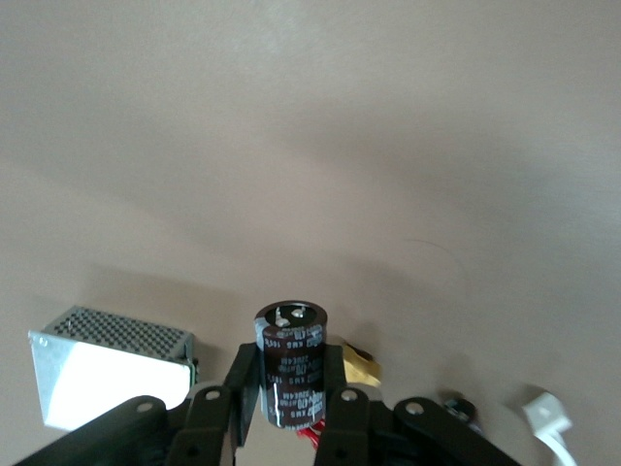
- How far from the camera would you say point x=291, y=136 is in m? Tell me briefly.
- Its depth is about 0.245 metres.
- Estimate the distance from the camera to point x=412, y=141. [m] Tell me briefly.
- Roughly 0.236 metres from the viewpoint.
- does point x=164, y=315 sit further than 0.6 metres away from the lens
- No.
- does the camera sit more than 0.7 metres from point x=382, y=287
- No.
- what is distance of point x=274, y=251 to the camera
[m] Tell me briefly.
- I'd estimate 0.276 metres.
- How much distance separates the camera from point x=104, y=229 in m? Tell me briefly.
- About 0.286 metres from the camera.
